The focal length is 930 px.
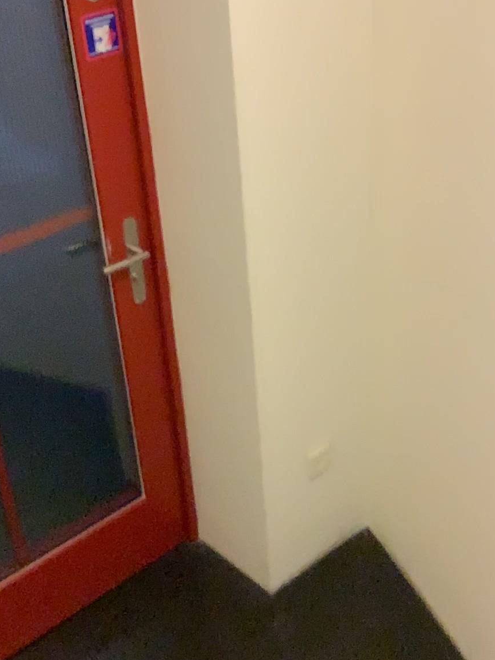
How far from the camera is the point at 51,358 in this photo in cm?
353

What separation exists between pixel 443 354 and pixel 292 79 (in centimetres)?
68

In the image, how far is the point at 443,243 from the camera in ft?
6.33

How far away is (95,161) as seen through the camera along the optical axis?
2.08 metres

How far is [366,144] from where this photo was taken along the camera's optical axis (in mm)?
2120

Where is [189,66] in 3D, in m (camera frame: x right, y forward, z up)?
(-0.12, 1.90, 0.54)

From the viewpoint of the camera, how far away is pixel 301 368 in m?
2.28

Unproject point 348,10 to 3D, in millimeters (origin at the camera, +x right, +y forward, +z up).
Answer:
(209, 1908, 660)

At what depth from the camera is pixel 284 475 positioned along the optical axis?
240 centimetres

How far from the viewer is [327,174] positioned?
2076 millimetres

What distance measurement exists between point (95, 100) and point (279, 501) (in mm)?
1116

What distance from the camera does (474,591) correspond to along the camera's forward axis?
2181 mm

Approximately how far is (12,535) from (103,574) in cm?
38

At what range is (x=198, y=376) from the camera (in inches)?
94.3

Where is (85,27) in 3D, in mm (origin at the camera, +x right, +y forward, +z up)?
(-349, 1984, 653)

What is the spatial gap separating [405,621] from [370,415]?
55cm
